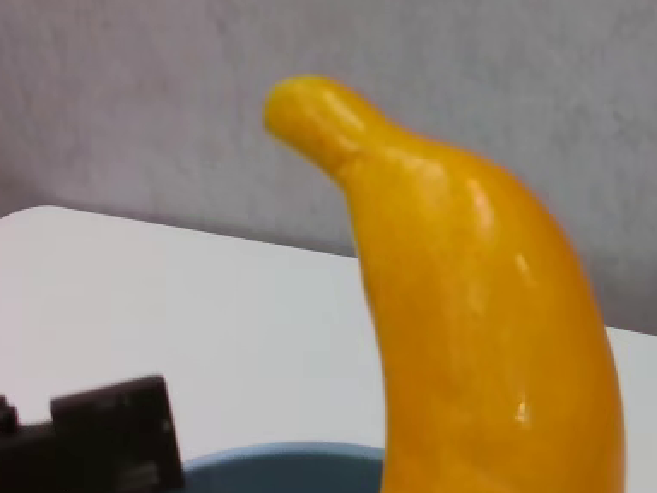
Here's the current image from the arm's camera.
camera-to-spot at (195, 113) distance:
727 millimetres
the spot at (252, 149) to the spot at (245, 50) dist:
72 millimetres
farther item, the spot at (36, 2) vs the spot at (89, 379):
the spot at (36, 2)
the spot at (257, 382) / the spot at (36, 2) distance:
359 millimetres
